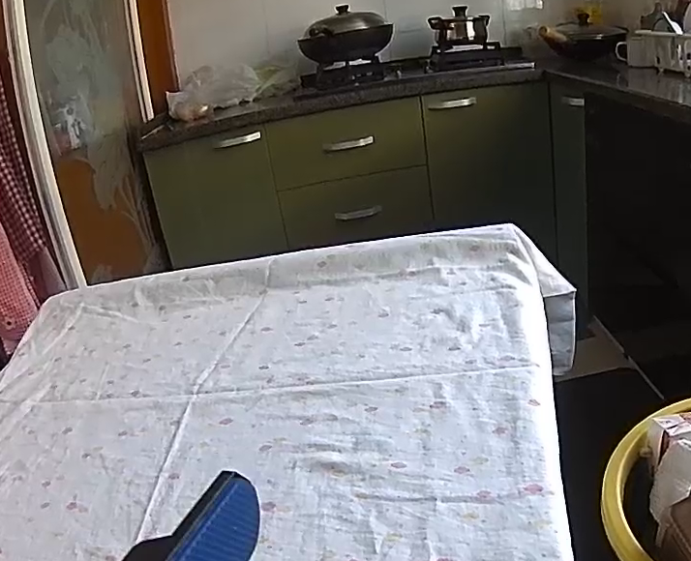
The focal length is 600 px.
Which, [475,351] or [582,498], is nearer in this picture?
[475,351]

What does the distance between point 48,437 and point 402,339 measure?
13.47 inches

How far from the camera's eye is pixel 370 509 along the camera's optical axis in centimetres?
34.2

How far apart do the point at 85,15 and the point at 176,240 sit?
76.3 cm

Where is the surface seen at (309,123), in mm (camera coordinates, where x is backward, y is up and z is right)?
(-1736, 464, -121)

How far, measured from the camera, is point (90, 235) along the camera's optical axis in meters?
1.422

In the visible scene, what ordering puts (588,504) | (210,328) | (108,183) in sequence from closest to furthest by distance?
(210,328) < (588,504) < (108,183)

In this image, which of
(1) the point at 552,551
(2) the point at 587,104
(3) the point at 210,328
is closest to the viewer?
(1) the point at 552,551

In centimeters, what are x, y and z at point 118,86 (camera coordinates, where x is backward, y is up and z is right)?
(-169.0, 59.0, -73.1)

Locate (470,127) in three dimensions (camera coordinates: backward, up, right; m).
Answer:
(-1.727, 0.465, 0.363)

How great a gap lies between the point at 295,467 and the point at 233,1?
6.772 ft

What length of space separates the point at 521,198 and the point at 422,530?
5.338ft

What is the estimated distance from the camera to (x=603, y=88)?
1.267 metres

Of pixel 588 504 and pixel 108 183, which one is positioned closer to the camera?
pixel 588 504

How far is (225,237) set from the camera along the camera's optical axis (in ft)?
6.122

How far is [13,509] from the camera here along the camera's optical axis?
40.4 cm

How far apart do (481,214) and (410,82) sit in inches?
18.53

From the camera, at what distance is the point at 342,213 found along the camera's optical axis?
1.833m

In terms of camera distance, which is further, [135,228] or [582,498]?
[135,228]

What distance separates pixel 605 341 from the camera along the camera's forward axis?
161.6cm

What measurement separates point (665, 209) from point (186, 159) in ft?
4.434

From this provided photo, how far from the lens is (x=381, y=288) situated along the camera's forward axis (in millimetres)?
617

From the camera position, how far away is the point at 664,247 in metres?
1.126
